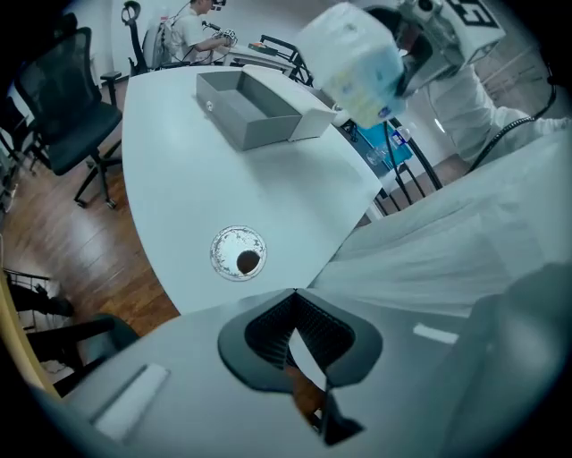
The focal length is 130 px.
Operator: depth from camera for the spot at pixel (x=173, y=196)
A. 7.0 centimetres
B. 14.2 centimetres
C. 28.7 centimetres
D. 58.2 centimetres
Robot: B
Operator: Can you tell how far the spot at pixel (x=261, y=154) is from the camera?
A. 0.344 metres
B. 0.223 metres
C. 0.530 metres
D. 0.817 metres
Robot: B
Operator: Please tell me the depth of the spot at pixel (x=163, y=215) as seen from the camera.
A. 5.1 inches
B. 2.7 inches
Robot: A
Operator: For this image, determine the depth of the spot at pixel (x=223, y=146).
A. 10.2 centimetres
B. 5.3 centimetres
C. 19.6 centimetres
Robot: C
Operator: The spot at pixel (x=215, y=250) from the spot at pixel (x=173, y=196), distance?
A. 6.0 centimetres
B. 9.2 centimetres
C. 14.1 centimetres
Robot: B
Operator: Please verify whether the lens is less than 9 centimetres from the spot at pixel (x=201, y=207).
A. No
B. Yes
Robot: A
